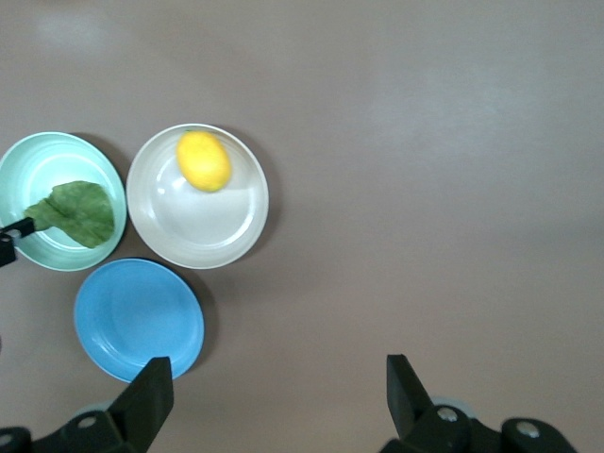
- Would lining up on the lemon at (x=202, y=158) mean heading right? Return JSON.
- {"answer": false}
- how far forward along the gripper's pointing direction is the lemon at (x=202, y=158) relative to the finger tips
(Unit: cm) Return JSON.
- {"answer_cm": 29.8}
